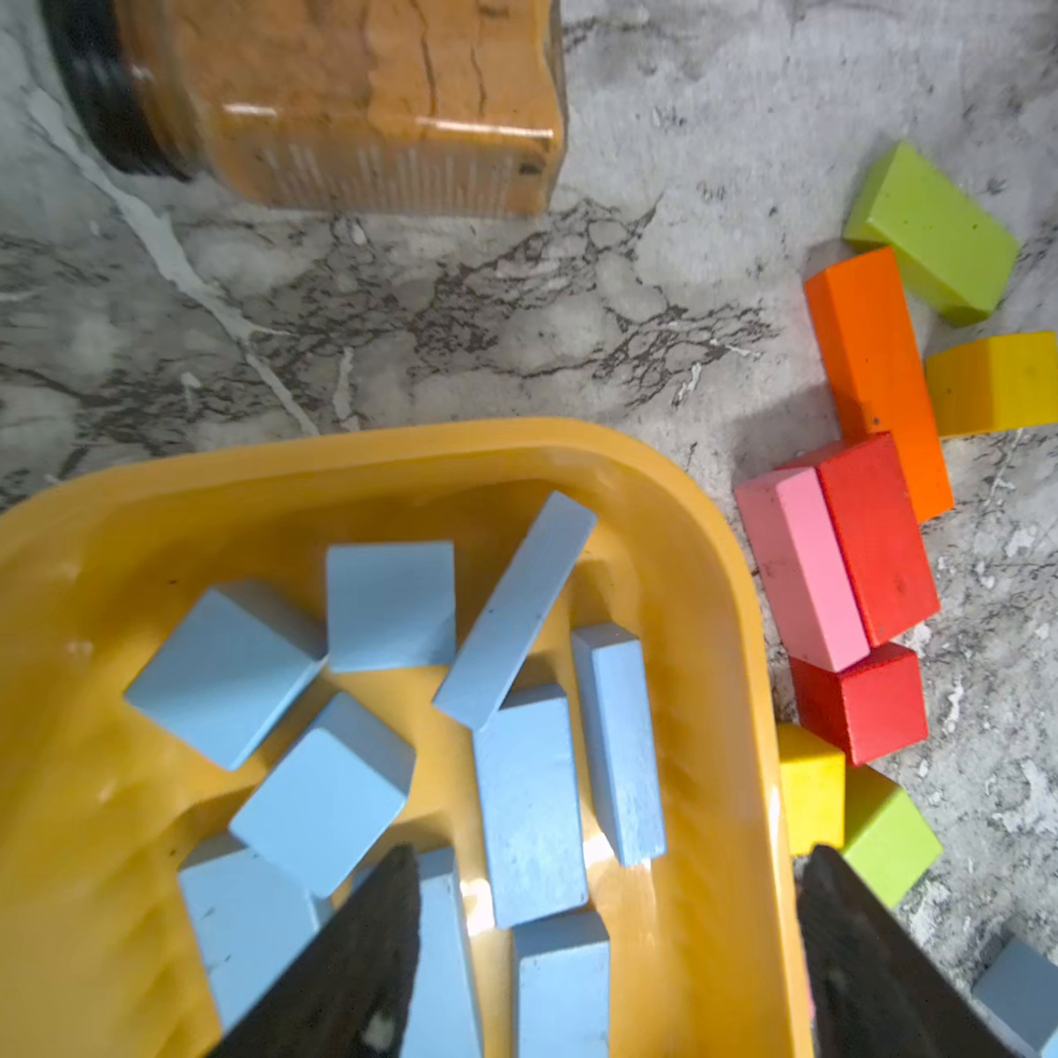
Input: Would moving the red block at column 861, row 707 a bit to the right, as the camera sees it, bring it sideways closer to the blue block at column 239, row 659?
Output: No
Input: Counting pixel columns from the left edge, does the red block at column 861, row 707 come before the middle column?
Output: No
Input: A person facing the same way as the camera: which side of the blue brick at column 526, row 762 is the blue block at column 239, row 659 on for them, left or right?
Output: Left
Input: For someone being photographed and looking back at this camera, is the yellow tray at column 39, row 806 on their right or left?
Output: Right
